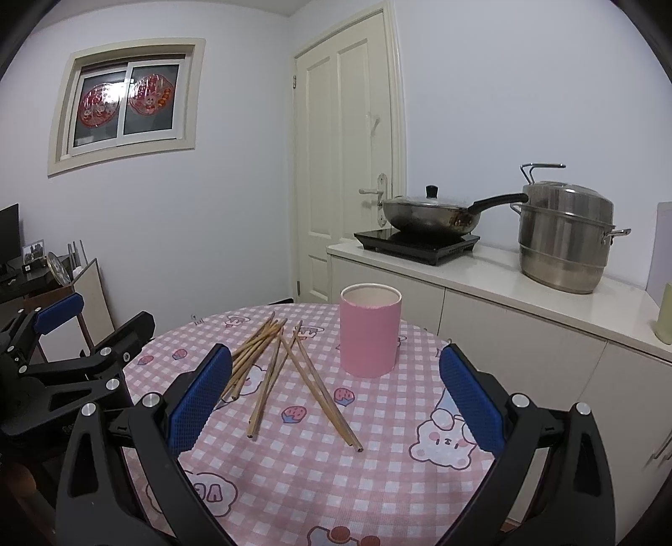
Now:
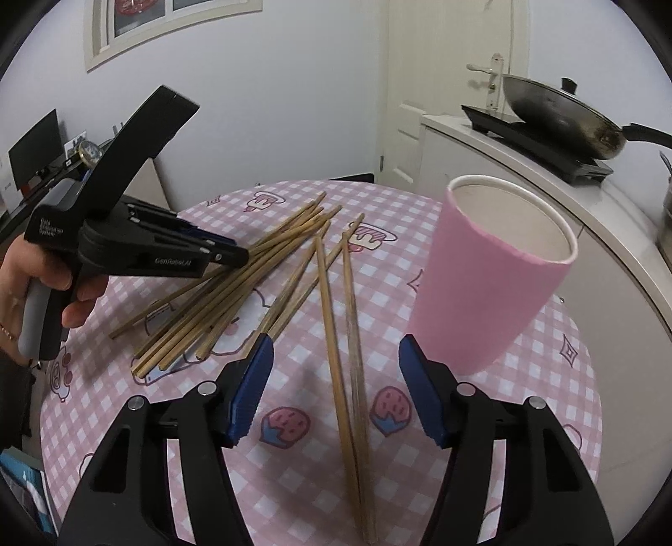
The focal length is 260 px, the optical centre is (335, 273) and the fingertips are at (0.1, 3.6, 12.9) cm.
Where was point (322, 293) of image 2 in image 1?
[292, 359]
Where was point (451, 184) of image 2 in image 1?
[342, 292]
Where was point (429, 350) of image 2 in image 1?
[353, 369]
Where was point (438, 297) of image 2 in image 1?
[349, 344]
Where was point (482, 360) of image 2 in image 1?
[382, 368]
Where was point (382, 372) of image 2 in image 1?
[333, 384]
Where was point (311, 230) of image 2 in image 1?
[274, 332]
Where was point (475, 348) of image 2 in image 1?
[375, 362]
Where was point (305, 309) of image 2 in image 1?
[285, 368]
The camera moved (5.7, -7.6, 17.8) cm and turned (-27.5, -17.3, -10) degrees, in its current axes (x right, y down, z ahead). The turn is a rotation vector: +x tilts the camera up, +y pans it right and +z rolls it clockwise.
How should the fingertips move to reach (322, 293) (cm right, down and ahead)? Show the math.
Match in image 1: (292, 359)
Lens distortion: too large to triangulate
Depth ~ 20.7 cm
Right of the camera = (x - centre x) * depth / focal length = (322 - 335) * 20.7 / 260 = -1.0 cm
Down from the camera = (y - centre y) * depth / focal length = (293 - 273) * 20.7 / 260 = 1.6 cm
From the fingertips = (right, down, depth) - fingertips = (-1.0, 1.6, 20.7) - (0.1, 3.6, 12.9) = (-1.1, -2.0, 7.8) cm
Would closing now pinch that exact spot? no
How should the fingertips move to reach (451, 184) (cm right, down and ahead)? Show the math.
Match in image 1: (342, 292)
Lens distortion: too large to triangulate
Depth ~ 12.1 cm
Right of the camera ~ 6.1 cm
Down from the camera ~ -4.7 cm
From the fingertips = (right, down, depth) - fingertips = (6.1, -4.7, 12.1) - (0.1, 3.6, 12.9) = (6.0, -8.3, -0.8) cm
Would closing now pinch that exact spot? no
